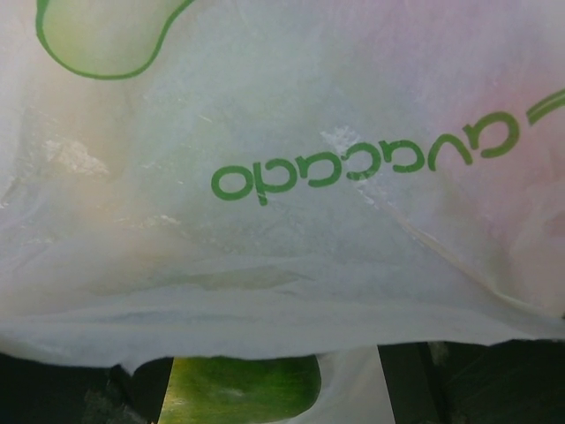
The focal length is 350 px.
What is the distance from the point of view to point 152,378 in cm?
10.4

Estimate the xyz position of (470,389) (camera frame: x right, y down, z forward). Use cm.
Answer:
(3.7, 3.4, 6.6)

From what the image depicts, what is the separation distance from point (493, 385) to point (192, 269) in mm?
82

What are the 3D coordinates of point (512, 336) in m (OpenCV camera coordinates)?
(0.043, 0.023, 0.063)

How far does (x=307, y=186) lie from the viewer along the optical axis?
107 millimetres

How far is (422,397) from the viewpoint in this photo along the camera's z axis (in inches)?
3.45

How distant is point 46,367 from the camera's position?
5.7 centimetres

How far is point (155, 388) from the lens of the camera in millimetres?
106

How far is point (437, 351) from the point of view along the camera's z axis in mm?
79

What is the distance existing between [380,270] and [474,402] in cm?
3.8

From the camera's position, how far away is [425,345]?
0.09 meters

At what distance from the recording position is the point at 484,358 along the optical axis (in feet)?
0.20

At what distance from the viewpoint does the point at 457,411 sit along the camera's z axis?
0.237 ft

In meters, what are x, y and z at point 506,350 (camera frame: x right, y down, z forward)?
(0.037, 0.022, 0.055)
